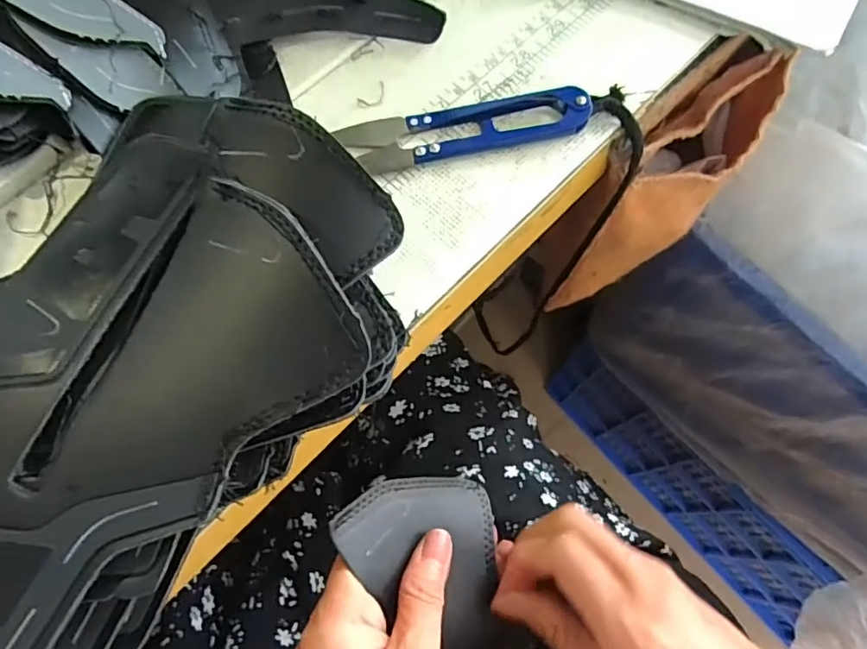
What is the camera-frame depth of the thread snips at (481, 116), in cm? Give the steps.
Edge pixels: (343, 147), (593, 102)
Actual size parallel to the image plane ~ 10.8 cm
Size in pixels = sqrt((593 - 343)**2 + (147 - 102)**2) = 254 px
Focal length ~ 560 px
Depth = focal length * actual size / size in pixels = 560 * 10.8 / 254 = 23.8 cm
